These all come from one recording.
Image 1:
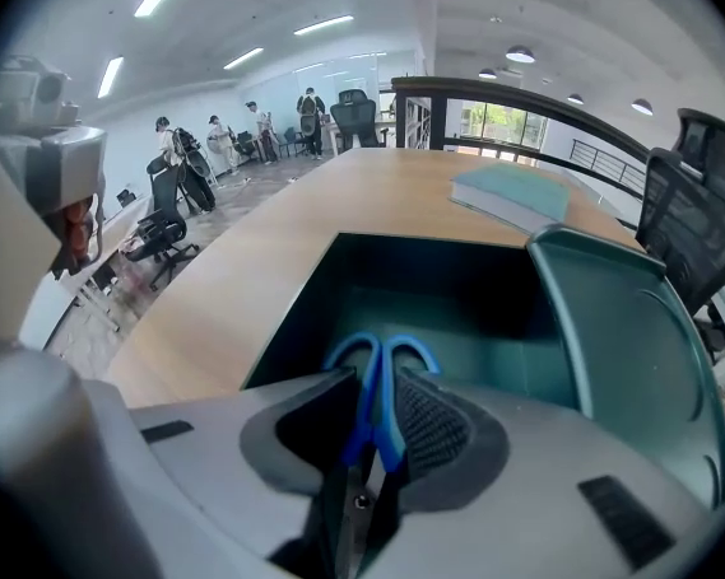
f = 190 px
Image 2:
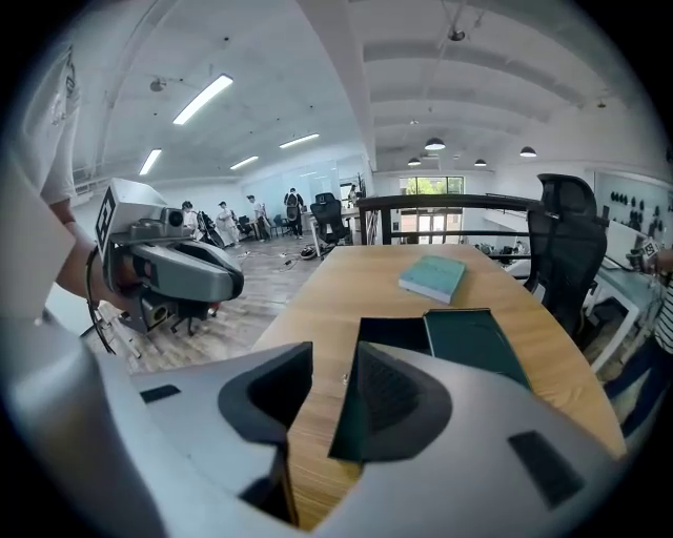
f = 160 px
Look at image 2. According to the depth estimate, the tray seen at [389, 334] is 29.8 cm from the camera.
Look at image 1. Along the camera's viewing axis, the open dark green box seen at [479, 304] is 13.1 cm out.
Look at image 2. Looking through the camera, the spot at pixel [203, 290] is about 9.8 cm away.
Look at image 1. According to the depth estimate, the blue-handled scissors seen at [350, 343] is 12.2 cm from the camera.
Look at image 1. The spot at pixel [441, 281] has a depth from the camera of 12.9 cm.
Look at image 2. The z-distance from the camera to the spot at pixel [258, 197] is 538.4 cm.
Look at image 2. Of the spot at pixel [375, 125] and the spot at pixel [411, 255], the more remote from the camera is the spot at pixel [375, 125].
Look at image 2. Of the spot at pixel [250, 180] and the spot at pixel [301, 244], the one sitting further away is the spot at pixel [250, 180].
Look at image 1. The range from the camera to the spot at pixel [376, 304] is 14.7 cm.
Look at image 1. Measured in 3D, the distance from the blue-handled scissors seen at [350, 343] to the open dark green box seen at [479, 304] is 10.0 cm.
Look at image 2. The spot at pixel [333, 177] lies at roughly 476.8 cm from the camera.
